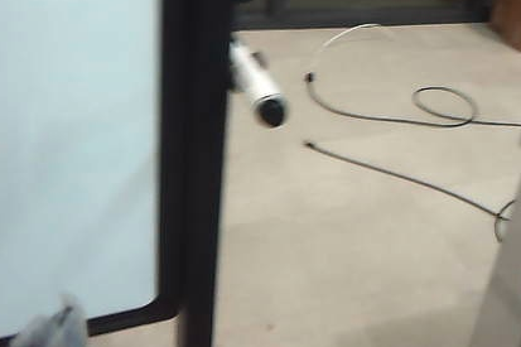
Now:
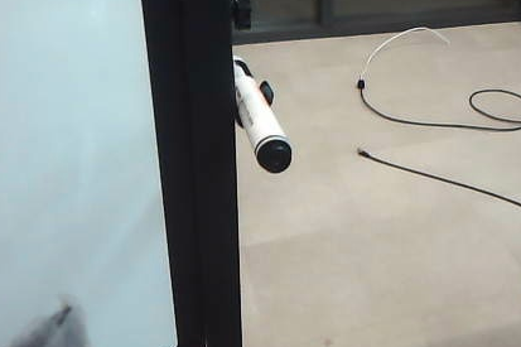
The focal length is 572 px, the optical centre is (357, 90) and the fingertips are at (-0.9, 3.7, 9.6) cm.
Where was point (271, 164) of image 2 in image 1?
[270, 120]
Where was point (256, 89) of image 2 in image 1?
[248, 58]
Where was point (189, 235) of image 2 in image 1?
[178, 192]
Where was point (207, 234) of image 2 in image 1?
[196, 190]
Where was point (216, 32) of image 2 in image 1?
[223, 0]
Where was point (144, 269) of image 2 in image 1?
[132, 224]
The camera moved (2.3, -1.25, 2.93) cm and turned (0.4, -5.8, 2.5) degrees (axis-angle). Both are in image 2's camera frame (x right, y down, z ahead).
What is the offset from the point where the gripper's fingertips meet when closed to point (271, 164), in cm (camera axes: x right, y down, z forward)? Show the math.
Match in image 1: (270, 120)
Lens distortion: small
Without the rotation = (270, 120) rotated by (-0.4, 5.8, -2.5) degrees = (330, 126)
Shift in x = 330 - 271 = 59 px
Pixels from centre = 330 - 357 = -27 px
Depth = (focal length * move right - pixels from centre * move ahead) / shift = (572 * 2.3 - (-27) * 2.93) / 59 = (1315.6 - (-79.11)) / 59 = 1394.71 / 59 = 23.6 cm
Right of the camera = (x - centre x) * depth / focal length = (271 - 357) * 23.6 / 572 = -3.5 cm
Down from the camera = (y - centre y) * depth / focal length = (164 - 90) * 23.6 / 572 = 3.1 cm
From the fingertips = (right, down, depth) - fingertips = (-3.5, 3.1, 23.6) - (-0.9, 3.7, 9.6) = (-2.6, -0.6, 14.0) cm
Is that point where the fingertips would close? no
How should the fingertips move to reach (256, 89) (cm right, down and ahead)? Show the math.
Match in image 1: (248, 58)
Lens distortion: small
Without the rotation = (248, 58) rotated by (-0.4, 5.8, -2.5) degrees = (306, 66)
Shift in x = 306 - 256 = 50 px
Pixels from centre = 306 - 357 = -51 px
Depth = (focal length * move right - pixels from centre * move ahead) / shift = (572 * 2.3 - (-51) * 2.93) / 50 = (1315.6 - (-149.43)) / 50 = 1465.03 / 50 = 29.3 cm
Right of the camera = (x - centre x) * depth / focal length = (256 - 357) * 29.3 / 572 = -5.2 cm
Down from the camera = (y - centre y) * depth / focal length = (89 - 90) * 29.3 / 572 = -0.1 cm
From the fingertips = (right, down, depth) - fingertips = (-5.2, -0.1, 29.3) - (-0.9, 3.7, 9.6) = (-4.3, -3.8, 19.7) cm
Is that point where the fingertips would close? no
